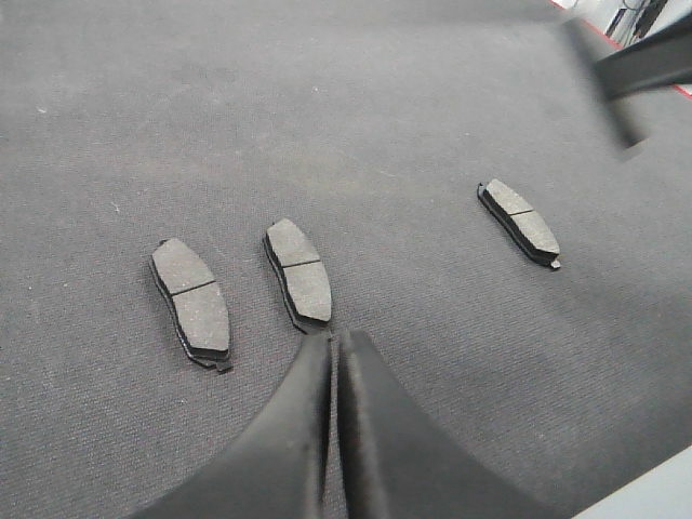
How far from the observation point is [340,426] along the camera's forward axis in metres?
0.100

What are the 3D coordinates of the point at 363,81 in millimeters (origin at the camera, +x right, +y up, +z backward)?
(37, 187, -648)

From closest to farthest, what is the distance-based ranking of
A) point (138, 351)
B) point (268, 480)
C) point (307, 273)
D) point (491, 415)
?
point (268, 480) → point (138, 351) → point (491, 415) → point (307, 273)

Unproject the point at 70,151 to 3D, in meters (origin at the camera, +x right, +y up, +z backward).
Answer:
(-0.222, 0.071, -0.454)

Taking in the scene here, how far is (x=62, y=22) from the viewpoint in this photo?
595mm

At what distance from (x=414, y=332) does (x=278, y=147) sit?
22.9cm

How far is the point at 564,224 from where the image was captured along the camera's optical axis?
1.757 feet

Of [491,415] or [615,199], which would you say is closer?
[491,415]

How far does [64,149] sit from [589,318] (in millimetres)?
466

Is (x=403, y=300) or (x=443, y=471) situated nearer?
(x=443, y=471)

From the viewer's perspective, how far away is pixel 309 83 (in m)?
0.616

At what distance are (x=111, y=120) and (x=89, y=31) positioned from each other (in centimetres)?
16.7

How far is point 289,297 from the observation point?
388 millimetres

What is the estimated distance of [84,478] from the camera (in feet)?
0.941

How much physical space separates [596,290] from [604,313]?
0.98 inches

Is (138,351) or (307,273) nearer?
(138,351)

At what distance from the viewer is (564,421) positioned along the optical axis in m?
0.378

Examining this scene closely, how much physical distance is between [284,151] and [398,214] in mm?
127

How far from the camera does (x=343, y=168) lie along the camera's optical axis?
20.45 inches

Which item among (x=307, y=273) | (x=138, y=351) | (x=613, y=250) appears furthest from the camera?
(x=613, y=250)

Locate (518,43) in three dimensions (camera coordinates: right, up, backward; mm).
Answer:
(289, 301, -841)

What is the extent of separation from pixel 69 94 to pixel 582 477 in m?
0.528

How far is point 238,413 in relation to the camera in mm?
329
